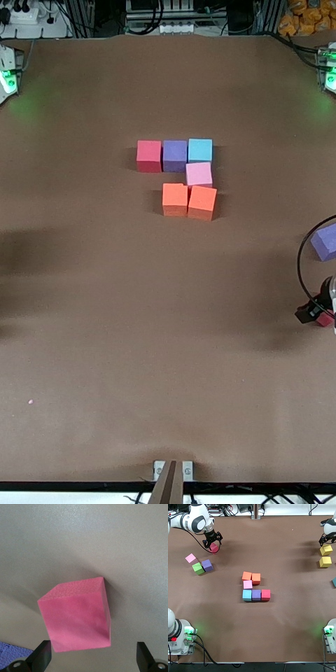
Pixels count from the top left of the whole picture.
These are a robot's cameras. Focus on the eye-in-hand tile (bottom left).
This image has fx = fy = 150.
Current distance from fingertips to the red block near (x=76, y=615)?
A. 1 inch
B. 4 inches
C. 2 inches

C

